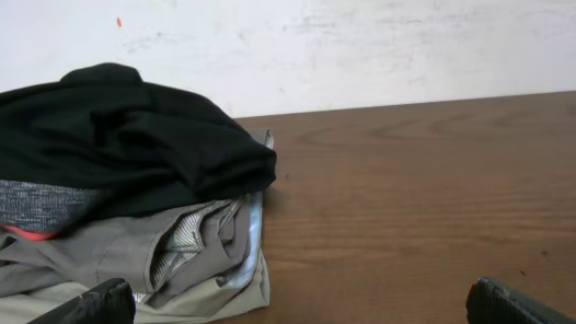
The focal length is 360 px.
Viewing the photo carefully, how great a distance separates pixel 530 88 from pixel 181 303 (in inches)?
26.70

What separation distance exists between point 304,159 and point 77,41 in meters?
0.391

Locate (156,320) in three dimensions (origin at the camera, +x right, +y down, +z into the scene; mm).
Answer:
(-100, 120, 270)

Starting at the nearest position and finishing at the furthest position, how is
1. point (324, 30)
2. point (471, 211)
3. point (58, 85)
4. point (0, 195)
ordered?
1. point (0, 195)
2. point (58, 85)
3. point (471, 211)
4. point (324, 30)

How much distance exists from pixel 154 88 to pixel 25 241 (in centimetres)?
15.4

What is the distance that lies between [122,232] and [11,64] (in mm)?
459

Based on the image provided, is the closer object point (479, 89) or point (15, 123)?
point (15, 123)

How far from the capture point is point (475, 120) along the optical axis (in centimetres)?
55.3

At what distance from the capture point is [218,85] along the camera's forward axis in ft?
1.955

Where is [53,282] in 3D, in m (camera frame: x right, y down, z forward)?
(-0.170, 0.088, 0.261)

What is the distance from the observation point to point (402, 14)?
55.6 cm

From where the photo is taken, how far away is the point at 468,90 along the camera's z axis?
24.48 inches

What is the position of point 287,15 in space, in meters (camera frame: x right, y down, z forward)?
(0.000, -0.223, 0.549)

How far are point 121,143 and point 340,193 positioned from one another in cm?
24.1

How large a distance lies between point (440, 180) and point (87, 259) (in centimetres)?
37.3

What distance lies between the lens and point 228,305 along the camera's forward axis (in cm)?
27.6

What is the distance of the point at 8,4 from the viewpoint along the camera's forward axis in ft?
1.721

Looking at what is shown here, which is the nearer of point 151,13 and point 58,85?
point 58,85

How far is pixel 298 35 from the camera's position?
56.3 centimetres

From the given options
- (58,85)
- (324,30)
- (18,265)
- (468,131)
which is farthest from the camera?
(324,30)

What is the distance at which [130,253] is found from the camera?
0.820 feet

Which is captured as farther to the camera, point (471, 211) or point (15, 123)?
point (471, 211)

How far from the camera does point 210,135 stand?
29.8 cm
